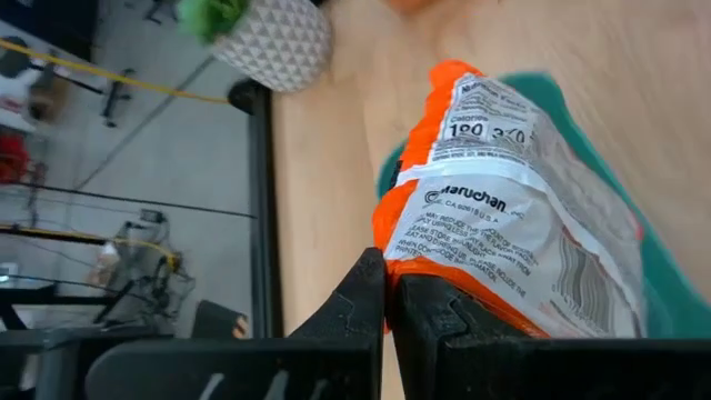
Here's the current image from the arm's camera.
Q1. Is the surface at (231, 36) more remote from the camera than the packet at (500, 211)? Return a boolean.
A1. true

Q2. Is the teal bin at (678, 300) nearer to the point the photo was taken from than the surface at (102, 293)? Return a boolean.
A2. true

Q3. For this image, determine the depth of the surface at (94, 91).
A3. Approximately 193.6 inches.

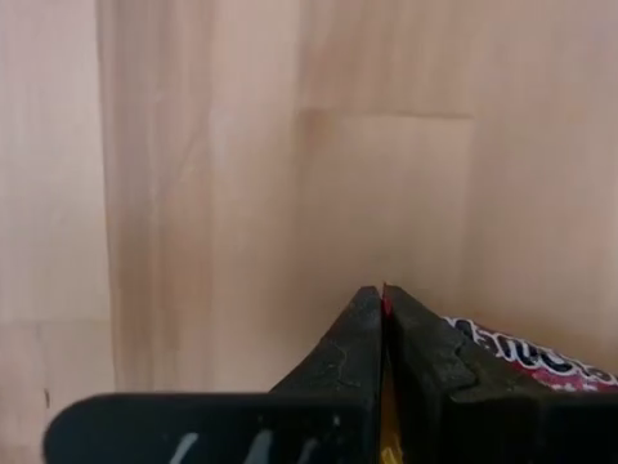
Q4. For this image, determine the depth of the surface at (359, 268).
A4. Approximately 4.5 inches.

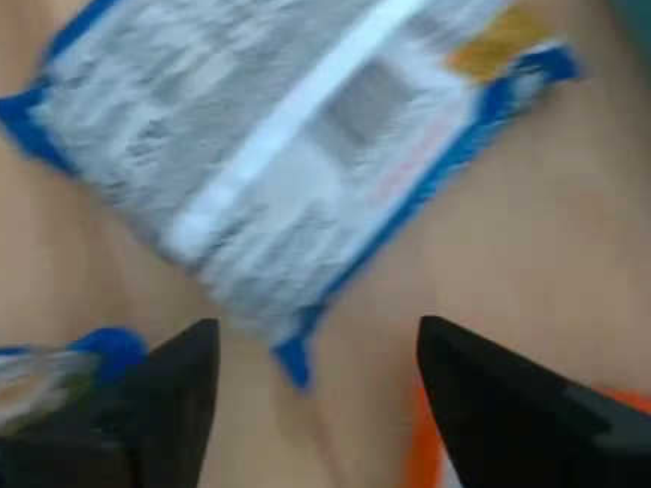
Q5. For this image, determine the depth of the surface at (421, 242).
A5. Approximately 6.2 inches.

